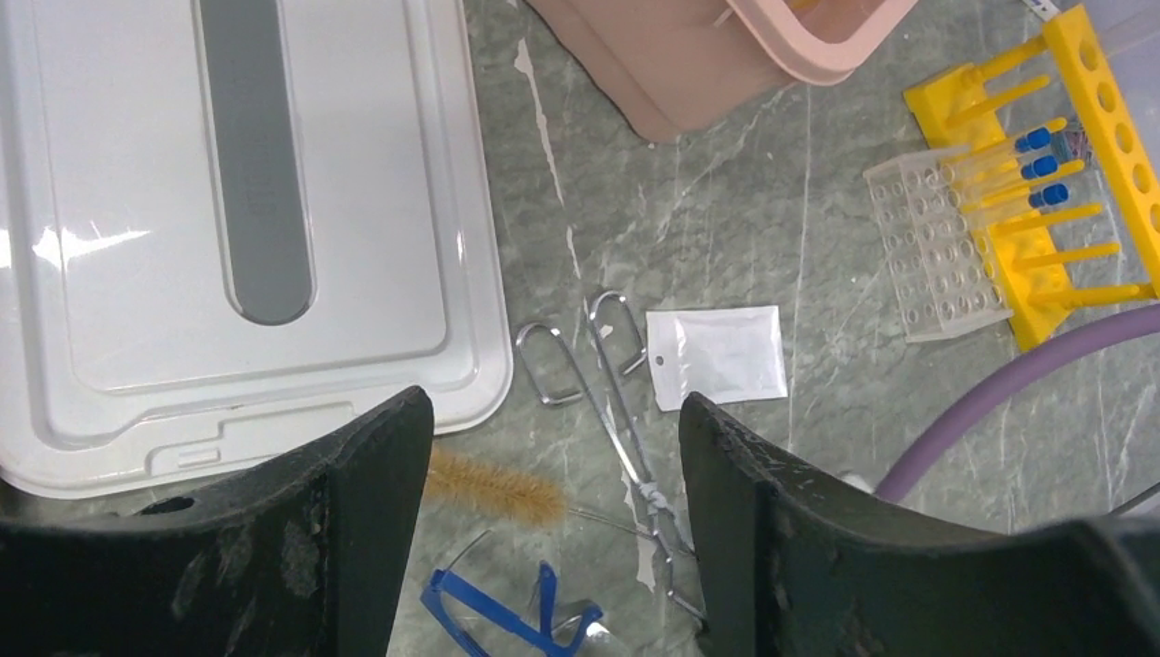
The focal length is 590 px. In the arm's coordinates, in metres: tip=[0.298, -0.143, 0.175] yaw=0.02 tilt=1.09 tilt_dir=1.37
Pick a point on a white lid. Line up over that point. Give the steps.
White lid: pixel (252, 267)
Spot straight below the gripper: (444, 412)
Error right in the picture ≈ -0.090 m
Error up in the picture ≈ 0.063 m
Picture right, in the arm's axes = (cos(yaw), sin(yaw)) = (cos(0.02), sin(0.02)) = (1.000, 0.020)
Picture up, in the arm's axes = (-sin(yaw), cos(yaw)) = (-0.020, 1.000)
Move = error right * picture right + error up * picture up = -0.090 * (1.000, 0.020) + 0.063 * (-0.020, 1.000) = (-0.091, 0.061) m
Goal = tip + move = (0.298, -0.143) + (-0.091, 0.061) = (0.207, -0.082) m
Length of the move = sqrt((-0.091)^2 + 0.061^2) = 0.110 m
Lined up before moving (within 0.02 m)? 0.110 >= 0.02, so no
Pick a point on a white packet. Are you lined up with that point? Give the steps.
White packet: pixel (714, 348)
Spot straight below the gripper: (444, 412)
Error right in the picture ≈ 0.165 m
Error up in the picture ≈ 0.043 m
Picture right, in the arm's axes = (cos(yaw), sin(yaw)) = (cos(0.02), sin(0.02)) = (1.000, 0.020)
Picture up, in the arm's axes = (-sin(yaw), cos(yaw)) = (-0.020, 1.000)
Move = error right * picture right + error up * picture up = 0.165 * (1.000, 0.020) + 0.043 * (-0.020, 1.000) = (0.164, 0.046) m
Goal = tip + move = (0.298, -0.143) + (0.164, 0.046) = (0.462, -0.097) m
Length of the move = sqrt(0.164^2 + 0.046^2) = 0.170 m
Lined up (within 0.02 m)? 0.170 >= 0.02, so no
